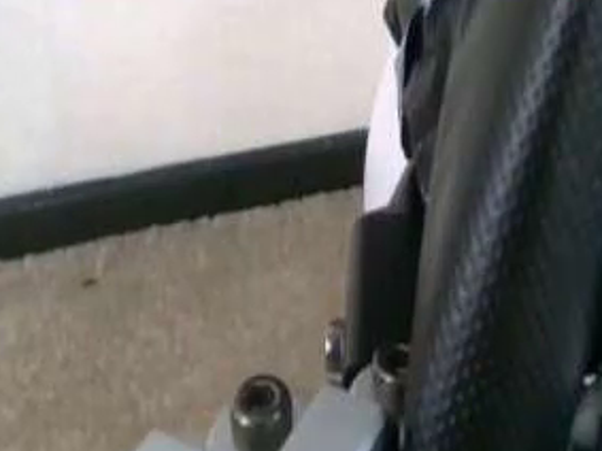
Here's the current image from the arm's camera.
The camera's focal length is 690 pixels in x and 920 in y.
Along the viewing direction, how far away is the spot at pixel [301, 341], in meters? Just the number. 0.574
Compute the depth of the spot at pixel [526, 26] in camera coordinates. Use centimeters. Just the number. 6.8
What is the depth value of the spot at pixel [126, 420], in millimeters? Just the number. 527
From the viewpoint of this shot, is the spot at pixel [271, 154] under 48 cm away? No.
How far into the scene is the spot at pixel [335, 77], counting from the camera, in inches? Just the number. 22.6
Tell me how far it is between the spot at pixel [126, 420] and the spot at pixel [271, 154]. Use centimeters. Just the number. 20.2
